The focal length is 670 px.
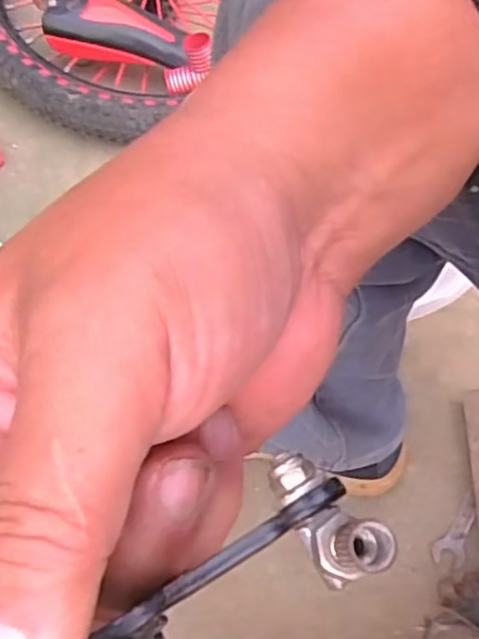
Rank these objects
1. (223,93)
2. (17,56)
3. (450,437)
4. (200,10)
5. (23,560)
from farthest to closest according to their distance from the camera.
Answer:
1. (200,10)
2. (17,56)
3. (450,437)
4. (223,93)
5. (23,560)

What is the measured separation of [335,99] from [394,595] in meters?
0.544

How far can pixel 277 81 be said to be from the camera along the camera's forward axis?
14.8cm

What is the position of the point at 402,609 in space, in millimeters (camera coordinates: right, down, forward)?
(143, 254, 590)

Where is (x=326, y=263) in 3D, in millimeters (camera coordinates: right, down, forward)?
(20, -13, 154)

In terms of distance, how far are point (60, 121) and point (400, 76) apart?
2.241 feet

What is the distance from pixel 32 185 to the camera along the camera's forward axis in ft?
2.468

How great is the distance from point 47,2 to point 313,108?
0.757 meters

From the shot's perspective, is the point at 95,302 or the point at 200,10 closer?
the point at 95,302

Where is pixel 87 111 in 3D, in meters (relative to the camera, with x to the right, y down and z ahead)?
(-0.171, -0.233, 0.743)

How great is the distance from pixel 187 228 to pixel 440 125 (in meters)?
0.081

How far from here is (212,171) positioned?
0.128 metres

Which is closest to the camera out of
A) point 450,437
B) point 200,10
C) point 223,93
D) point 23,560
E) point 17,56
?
point 23,560

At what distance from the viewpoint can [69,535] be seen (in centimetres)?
10.2

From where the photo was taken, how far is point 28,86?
0.752 meters

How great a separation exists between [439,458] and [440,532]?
0.227 ft

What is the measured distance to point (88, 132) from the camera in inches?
30.40

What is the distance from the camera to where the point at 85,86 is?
0.763m

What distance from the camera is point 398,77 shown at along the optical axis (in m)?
0.156

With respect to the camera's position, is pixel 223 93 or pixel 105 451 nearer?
pixel 105 451

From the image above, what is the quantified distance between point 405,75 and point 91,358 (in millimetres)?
103

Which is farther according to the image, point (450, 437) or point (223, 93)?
point (450, 437)

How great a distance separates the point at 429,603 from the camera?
59.4 centimetres
